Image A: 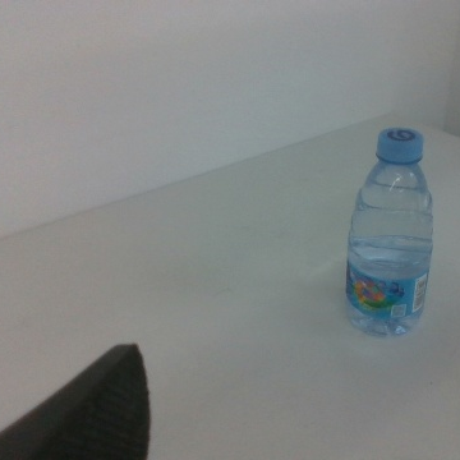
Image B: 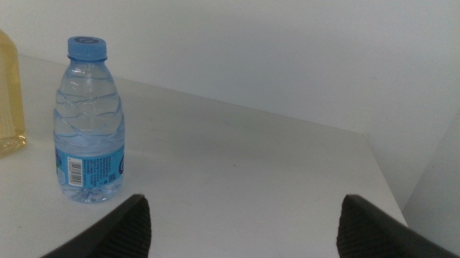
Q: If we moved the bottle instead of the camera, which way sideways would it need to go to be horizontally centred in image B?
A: right
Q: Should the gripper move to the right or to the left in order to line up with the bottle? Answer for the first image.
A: right
